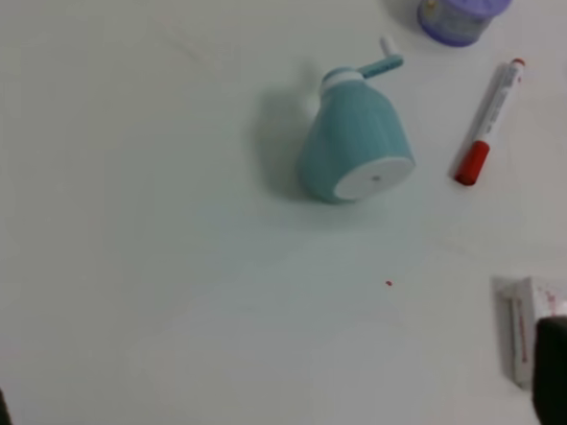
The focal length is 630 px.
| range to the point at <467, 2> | 52 centimeters. |
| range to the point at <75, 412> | 37 centimeters. |
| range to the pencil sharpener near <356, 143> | 39 centimeters. |
